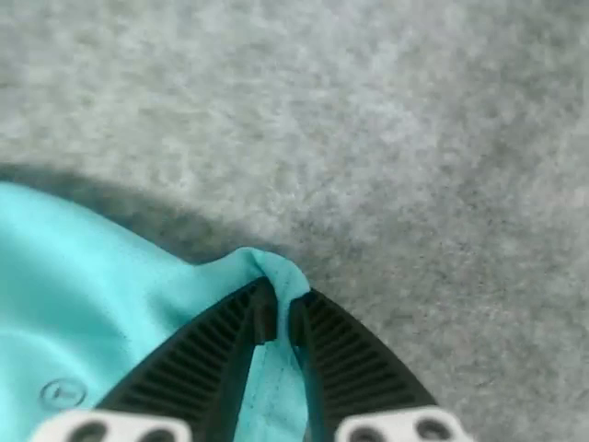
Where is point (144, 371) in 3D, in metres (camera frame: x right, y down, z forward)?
(-0.034, 0.032, 0.088)

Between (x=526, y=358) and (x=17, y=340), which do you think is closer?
(x=17, y=340)

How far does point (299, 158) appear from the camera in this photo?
0.384ft

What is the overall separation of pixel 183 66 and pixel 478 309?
0.371 ft

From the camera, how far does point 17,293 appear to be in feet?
0.350

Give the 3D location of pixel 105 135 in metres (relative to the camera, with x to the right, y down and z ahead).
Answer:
(-0.053, -0.023, 0.111)

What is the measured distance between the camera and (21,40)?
0.339 feet

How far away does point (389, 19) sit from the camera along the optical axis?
0.111 m

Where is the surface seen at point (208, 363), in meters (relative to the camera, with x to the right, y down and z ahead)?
(-0.021, 0.032, 0.093)

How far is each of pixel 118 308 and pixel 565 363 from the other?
143mm

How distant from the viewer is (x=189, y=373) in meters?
0.090

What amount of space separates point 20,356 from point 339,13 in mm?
124

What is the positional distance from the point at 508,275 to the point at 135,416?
0.111 meters

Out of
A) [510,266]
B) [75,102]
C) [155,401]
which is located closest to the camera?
[155,401]

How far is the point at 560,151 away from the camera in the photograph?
0.407 ft

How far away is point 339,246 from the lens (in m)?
0.124

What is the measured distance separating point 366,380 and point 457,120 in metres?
0.076

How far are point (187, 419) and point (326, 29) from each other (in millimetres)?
98

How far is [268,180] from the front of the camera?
11.7cm

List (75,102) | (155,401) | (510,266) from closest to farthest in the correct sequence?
1. (155,401)
2. (75,102)
3. (510,266)

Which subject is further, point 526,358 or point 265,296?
point 526,358

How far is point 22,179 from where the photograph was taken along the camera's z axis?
111 millimetres

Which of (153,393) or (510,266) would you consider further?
(510,266)
